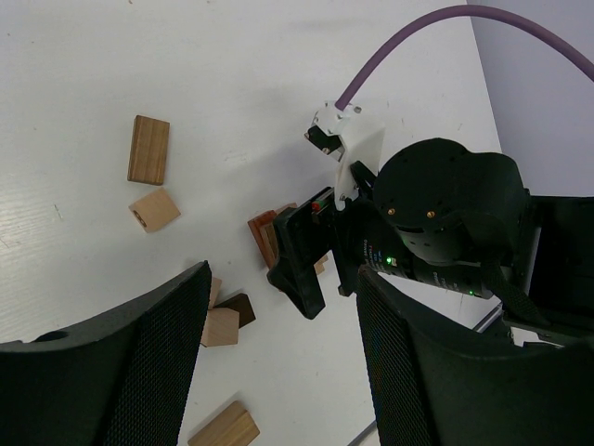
The z-distance from the camera to the spot at x=250, y=328 is 39 cm.
Measured point to point, the spot at x=250, y=328 and the spot at x=149, y=400 are 31 cm apart.
Measured from the camera, the spot at x=58, y=121 is 30 cm away.
The z-distance from the camera to the spot at x=106, y=212 is 32 cm.
The estimated distance from the spot at x=58, y=121 to the spot at x=397, y=357 is 34 cm.
From the lens, the spot at x=397, y=357 is about 9 cm away.
